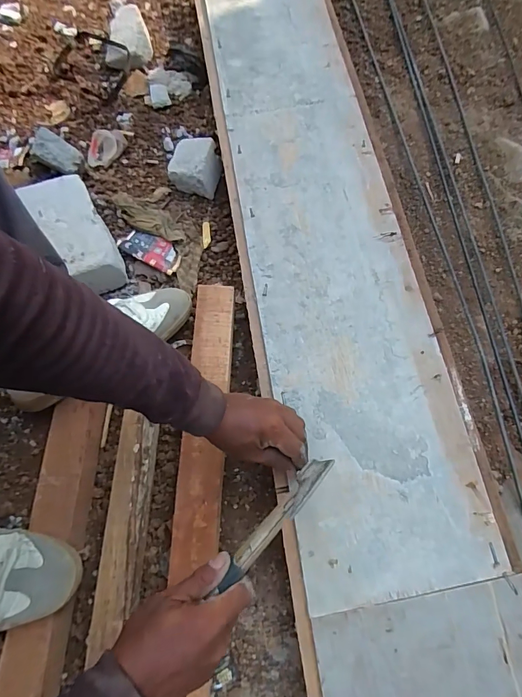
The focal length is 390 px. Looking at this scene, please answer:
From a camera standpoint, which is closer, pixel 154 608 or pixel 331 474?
pixel 154 608

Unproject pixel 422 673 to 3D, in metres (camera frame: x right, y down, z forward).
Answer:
(0.177, 0.354, 0.403)

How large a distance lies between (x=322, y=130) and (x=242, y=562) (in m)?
0.68

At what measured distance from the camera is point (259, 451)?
1.456 feet

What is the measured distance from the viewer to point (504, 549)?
438 mm

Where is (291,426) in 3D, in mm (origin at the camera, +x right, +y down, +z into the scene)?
(38, 91, 448)

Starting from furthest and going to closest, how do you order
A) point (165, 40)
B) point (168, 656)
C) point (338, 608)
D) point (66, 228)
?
1. point (165, 40)
2. point (66, 228)
3. point (338, 608)
4. point (168, 656)

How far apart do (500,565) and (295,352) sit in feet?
1.19

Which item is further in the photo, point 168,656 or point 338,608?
point 338,608

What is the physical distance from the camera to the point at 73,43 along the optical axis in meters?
0.94

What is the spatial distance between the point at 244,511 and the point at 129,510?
15.6cm

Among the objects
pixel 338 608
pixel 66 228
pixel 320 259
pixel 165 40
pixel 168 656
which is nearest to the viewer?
pixel 168 656

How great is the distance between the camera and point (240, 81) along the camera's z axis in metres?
0.74

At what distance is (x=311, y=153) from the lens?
2.214 feet

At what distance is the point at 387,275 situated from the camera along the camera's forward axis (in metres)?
0.57

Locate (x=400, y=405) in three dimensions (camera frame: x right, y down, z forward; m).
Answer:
(0.191, 0.078, 0.504)

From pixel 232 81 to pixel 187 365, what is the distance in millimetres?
620

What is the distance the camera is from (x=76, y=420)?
0.58 m

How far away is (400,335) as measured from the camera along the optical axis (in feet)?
1.77

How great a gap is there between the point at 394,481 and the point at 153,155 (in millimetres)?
777

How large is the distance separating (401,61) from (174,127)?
20.70 inches

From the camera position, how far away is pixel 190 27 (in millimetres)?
971

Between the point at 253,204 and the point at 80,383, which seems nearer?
the point at 80,383
